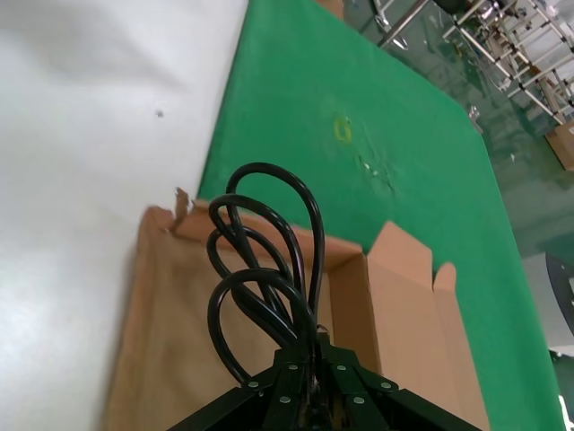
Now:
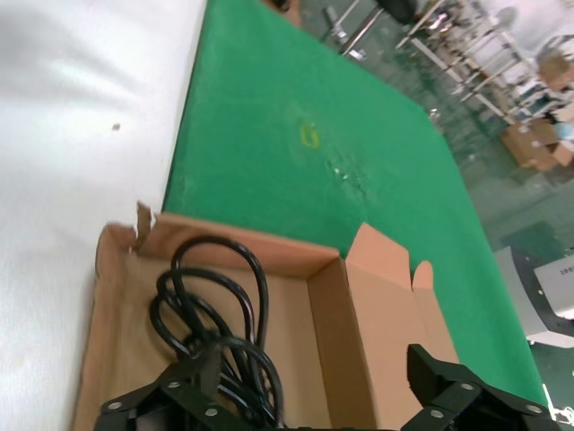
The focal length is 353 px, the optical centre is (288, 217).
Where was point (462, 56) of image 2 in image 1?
[513, 48]
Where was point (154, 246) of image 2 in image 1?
[189, 230]
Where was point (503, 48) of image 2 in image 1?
[560, 42]
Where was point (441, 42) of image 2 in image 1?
[492, 33]
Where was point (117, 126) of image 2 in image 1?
[160, 113]
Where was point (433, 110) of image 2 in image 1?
[474, 109]
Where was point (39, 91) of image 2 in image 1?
[94, 78]
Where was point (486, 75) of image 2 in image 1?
[538, 70]
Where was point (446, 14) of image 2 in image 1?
[498, 3]
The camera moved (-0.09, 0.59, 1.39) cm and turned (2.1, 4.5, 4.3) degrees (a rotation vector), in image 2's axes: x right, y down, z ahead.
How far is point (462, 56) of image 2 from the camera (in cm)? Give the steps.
Match in image 1: (513, 48)
Lens distortion: small
With the camera's turn undone = (513, 48) rotated by (-2.1, -4.5, -4.3) degrees = (461, 56)
Disparity in x = 461 - 462 = -1 px, too small to triangulate
Depth by eye ≈ 404.5 cm
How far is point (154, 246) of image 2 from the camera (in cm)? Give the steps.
Match in image 1: (189, 230)
Lens distortion: small
With the camera's turn undone = (189, 230) rotated by (-2.1, -4.5, -4.3) degrees = (160, 252)
Disparity in x = 160 - 154 = 6 px, too small to triangulate
Depth by eye ≈ 26.4 cm
